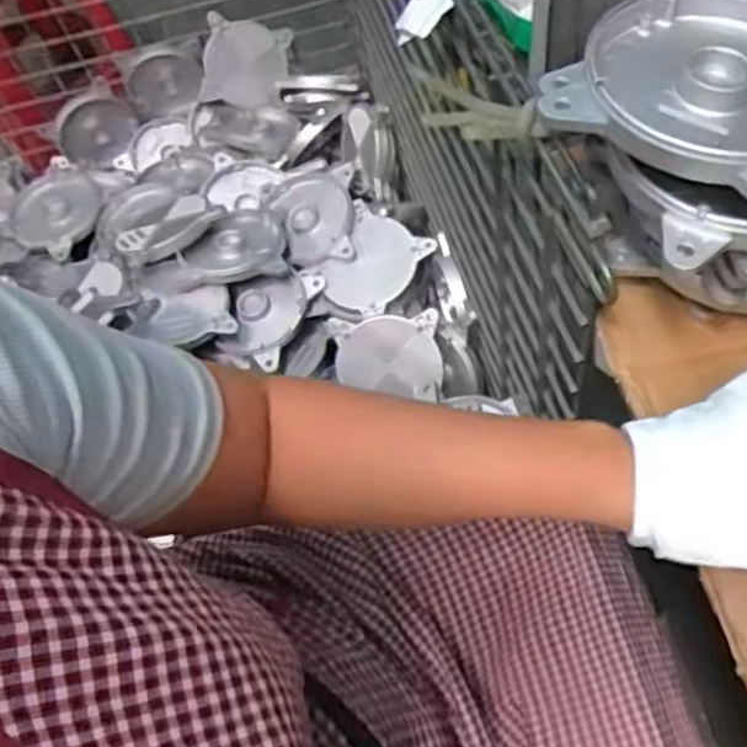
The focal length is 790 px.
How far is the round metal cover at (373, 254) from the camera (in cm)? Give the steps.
Opposite edges: (399, 222), (342, 309)
Physical size ~ 14.1 cm
Apparent size = sqrt((399 - 342)**2 + (309 - 222)**2) = 104 px
Depth = focal length * physical size / apparent size = 790 * 14.1 / 104 = 107.1 cm
